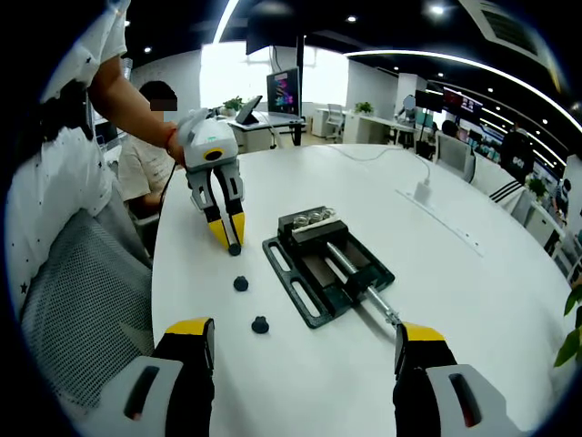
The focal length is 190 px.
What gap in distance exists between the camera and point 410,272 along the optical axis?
255 mm

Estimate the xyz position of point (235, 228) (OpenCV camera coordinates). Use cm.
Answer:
(-9.7, -0.2, 27.7)

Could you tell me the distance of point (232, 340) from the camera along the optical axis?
0.567 feet

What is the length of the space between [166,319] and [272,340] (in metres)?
0.134

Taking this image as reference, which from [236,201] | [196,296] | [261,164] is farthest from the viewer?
[261,164]

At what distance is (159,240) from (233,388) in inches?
10.85

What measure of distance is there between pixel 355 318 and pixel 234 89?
175.53 inches

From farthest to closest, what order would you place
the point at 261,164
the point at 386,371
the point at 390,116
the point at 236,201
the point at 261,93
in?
the point at 390,116 → the point at 261,93 → the point at 261,164 → the point at 236,201 → the point at 386,371

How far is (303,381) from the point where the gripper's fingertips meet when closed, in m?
0.085

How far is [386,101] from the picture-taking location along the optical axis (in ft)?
14.228

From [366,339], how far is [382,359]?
0.101ft

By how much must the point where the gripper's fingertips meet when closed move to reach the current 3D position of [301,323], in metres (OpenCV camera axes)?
(-0.002, 0.041, 0.070)

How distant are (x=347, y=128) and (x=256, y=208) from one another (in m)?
3.694

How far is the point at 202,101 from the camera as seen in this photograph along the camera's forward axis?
9.702 feet

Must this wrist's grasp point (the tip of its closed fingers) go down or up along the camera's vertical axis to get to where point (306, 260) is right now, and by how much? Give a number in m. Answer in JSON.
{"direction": "up", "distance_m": 0.024}

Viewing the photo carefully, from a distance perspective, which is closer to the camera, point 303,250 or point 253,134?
point 303,250

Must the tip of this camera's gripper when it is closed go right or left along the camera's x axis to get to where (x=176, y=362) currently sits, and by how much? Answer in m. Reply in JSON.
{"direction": "left", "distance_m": 0.060}

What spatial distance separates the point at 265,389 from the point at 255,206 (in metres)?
0.317

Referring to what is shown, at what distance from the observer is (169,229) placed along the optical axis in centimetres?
30.5

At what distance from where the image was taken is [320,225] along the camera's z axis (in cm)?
25.8

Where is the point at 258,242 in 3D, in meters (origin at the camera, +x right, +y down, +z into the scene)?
(-0.064, 0.019, 0.294)

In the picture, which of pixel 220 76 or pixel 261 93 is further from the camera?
pixel 261 93

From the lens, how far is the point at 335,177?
0.511m

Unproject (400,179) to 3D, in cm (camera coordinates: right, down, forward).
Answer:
(32.3, -16.2, 54.5)

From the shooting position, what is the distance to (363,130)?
10.456 feet

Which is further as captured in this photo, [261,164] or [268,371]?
[261,164]

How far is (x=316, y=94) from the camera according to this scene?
373.7 cm
